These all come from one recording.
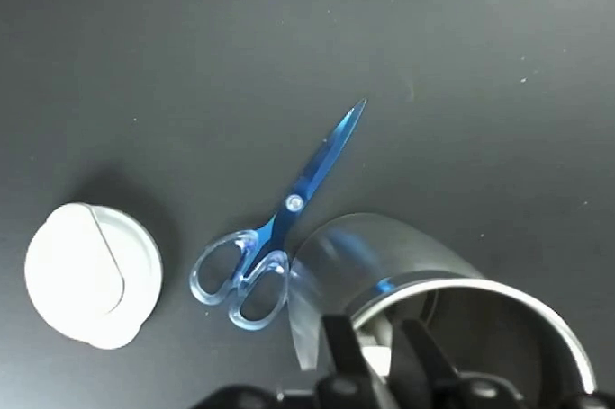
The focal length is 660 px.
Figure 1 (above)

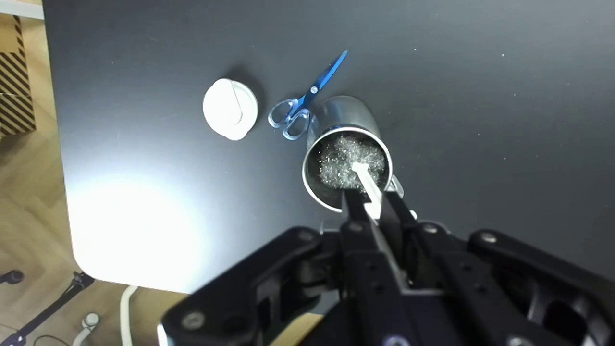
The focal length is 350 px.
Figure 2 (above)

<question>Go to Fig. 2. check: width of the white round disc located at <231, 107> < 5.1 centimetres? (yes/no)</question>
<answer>No</answer>
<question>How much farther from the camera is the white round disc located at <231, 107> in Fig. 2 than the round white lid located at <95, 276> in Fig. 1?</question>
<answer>13 centimetres</answer>
